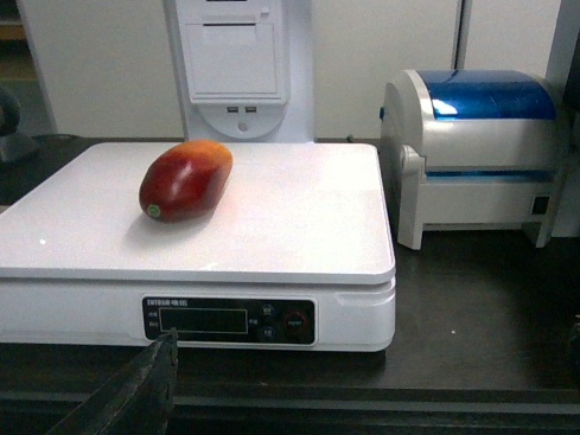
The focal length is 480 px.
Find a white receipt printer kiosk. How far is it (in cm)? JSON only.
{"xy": [231, 46], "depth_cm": 57.1}
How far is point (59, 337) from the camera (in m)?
0.379
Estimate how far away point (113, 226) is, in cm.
41.1
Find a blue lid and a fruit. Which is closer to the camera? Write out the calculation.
Blue lid: at (486, 152), depth ≈ 48.3 cm
Fruit: at (186, 179), depth ≈ 38.7 cm
Comparison: 38.7 < 48.3
Answer: fruit
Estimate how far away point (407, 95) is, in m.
0.514
